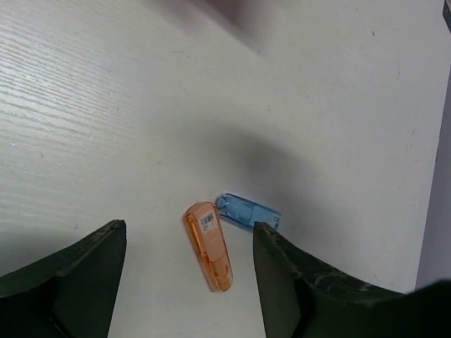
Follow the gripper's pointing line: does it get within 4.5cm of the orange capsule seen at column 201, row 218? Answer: no
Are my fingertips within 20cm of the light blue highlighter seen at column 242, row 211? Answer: yes
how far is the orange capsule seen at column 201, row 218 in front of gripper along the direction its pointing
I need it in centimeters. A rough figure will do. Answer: 7cm
